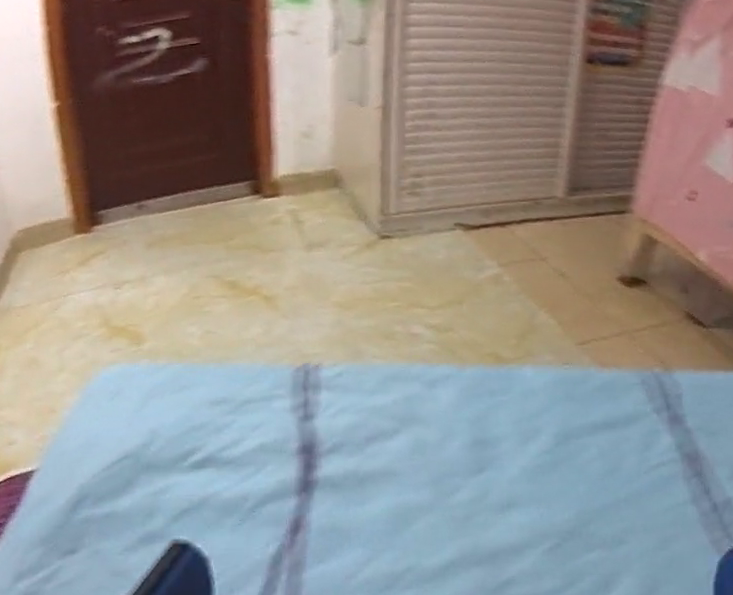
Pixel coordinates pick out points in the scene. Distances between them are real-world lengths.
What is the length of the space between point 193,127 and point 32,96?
72.1 cm

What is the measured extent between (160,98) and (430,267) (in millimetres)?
1339

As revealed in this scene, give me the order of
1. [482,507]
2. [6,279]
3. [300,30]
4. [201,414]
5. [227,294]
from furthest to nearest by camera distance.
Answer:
1. [300,30]
2. [6,279]
3. [227,294]
4. [201,414]
5. [482,507]

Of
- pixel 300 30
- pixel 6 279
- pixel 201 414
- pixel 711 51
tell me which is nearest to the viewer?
pixel 201 414

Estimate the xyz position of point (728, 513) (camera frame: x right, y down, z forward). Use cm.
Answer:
(17.5, 10.2, 25.0)

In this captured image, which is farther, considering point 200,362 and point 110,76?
point 110,76

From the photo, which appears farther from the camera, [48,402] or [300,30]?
[300,30]

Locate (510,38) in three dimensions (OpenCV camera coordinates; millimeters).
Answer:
(478, -941, 2035)

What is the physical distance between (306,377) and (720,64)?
66.46 inches

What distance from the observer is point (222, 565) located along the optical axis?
0.241 meters

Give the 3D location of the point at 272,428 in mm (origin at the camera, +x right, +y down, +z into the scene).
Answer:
(-50, 66, 313)

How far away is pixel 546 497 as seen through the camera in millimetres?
269

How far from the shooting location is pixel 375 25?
1.955 metres

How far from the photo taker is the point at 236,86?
246.0 cm

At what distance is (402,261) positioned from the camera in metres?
2.128

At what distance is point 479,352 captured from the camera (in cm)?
166.9

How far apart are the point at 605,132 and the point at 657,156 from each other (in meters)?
0.692

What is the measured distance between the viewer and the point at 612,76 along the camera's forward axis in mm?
2261

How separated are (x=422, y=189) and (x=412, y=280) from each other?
418mm

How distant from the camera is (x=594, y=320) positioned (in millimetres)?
1794

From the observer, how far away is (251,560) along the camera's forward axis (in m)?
0.243

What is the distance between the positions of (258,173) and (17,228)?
110.4cm
